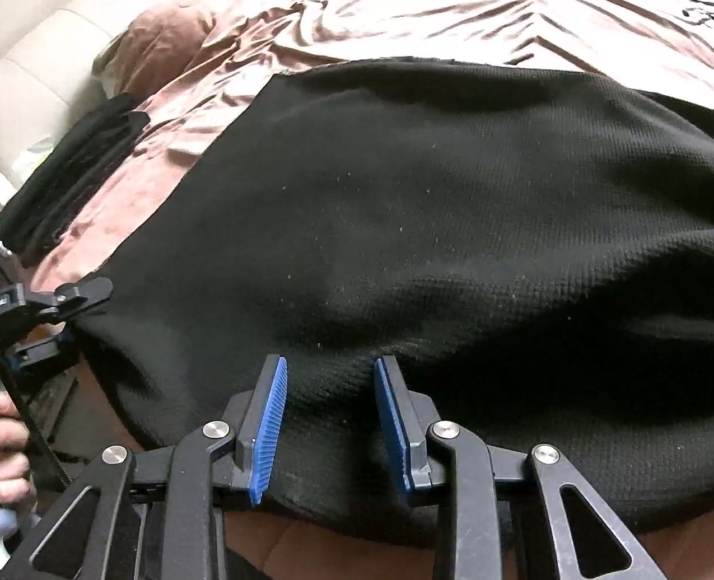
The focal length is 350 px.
[request] Locate a brown bed cover and estimate the distance from the camera (centimeters).
[reply] column 390, row 1, 31.5 cm
[request] Range to pixel column 132, row 406? Give it in centimeters.
[reply] Approximately 13.1 cm.
[request] Where in the image can you see a folded black garment?
[reply] column 71, row 163
